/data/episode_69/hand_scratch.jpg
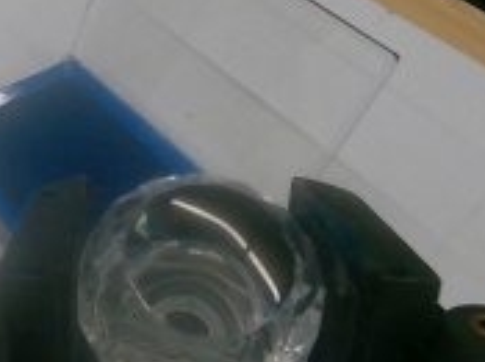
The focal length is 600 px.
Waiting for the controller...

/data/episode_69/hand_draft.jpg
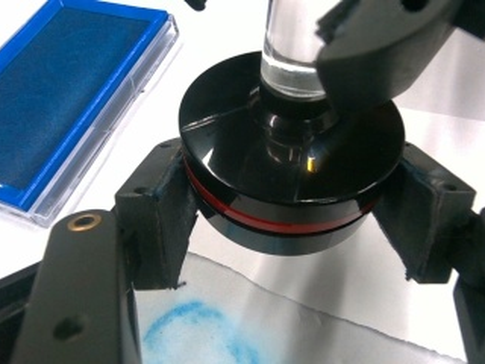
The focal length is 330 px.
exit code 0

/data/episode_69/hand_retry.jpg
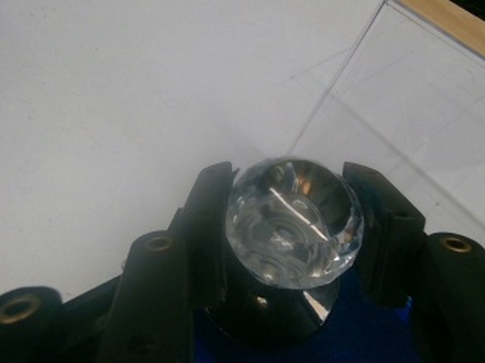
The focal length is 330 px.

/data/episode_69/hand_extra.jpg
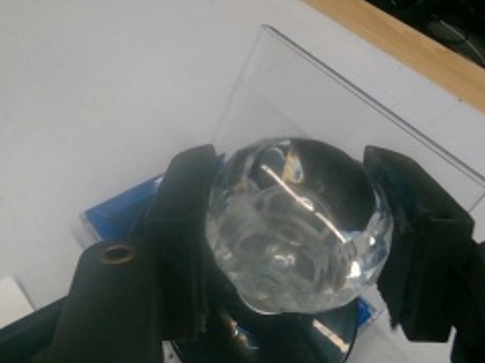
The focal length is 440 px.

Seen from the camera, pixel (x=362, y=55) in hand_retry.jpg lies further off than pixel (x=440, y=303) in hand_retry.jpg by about 184 millimetres.
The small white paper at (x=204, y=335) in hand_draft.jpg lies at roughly 126 millimetres from the camera.
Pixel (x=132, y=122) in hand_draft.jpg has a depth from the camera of 182 millimetres.
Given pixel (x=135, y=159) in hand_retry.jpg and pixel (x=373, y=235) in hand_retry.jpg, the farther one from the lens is pixel (x=135, y=159) in hand_retry.jpg.
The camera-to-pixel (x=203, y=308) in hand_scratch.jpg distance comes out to 89 millimetres.
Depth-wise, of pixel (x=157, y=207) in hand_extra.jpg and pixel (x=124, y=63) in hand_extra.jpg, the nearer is pixel (x=157, y=207) in hand_extra.jpg.
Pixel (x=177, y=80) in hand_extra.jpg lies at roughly 340 millimetres from the camera.
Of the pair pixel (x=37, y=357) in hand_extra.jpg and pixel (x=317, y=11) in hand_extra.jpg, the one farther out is pixel (x=317, y=11) in hand_extra.jpg.
